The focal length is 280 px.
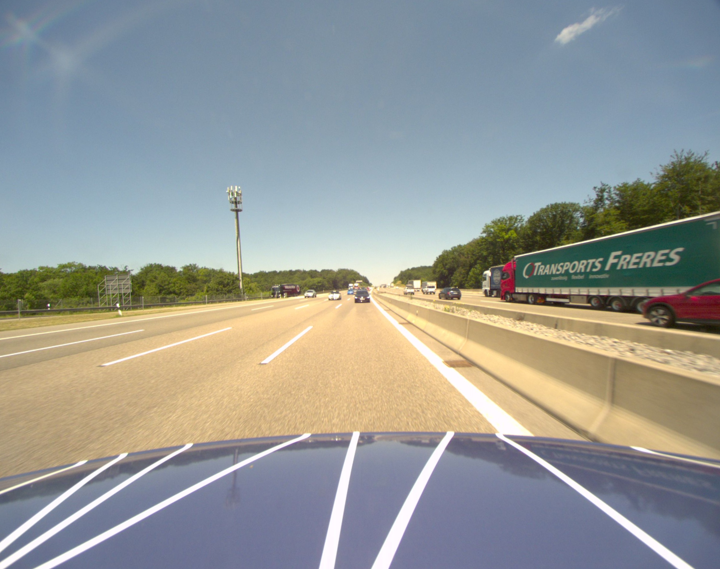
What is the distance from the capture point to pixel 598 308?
18608mm

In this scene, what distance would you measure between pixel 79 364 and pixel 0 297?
9259 cm

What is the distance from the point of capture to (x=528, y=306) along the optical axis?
69.3ft

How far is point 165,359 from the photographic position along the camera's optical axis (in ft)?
22.9

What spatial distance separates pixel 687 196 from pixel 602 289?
7066 centimetres

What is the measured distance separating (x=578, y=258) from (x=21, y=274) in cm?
10835

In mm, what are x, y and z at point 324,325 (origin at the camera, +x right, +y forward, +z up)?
(-1718, 12983, -1937)

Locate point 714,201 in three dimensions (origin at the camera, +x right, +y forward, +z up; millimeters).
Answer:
(68935, 55851, 16065)

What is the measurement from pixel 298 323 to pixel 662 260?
54.6 ft

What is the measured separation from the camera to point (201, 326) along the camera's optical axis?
13462 mm

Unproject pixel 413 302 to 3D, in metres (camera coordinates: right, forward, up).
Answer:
(3.68, 19.51, -1.26)

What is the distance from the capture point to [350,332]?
10.7 metres

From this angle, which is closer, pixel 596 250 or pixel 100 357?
pixel 100 357

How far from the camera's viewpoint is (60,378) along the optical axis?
556 centimetres

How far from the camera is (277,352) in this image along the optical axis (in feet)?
24.8

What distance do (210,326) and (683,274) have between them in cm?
2083

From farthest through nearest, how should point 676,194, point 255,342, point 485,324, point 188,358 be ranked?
point 676,194 > point 255,342 > point 485,324 > point 188,358

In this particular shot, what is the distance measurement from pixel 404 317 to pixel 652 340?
8.50 metres

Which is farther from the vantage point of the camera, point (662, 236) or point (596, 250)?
point (596, 250)

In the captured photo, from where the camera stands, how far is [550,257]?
19595 mm

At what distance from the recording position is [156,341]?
9.78 m

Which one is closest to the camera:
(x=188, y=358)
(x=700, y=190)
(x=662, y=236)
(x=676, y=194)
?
(x=188, y=358)
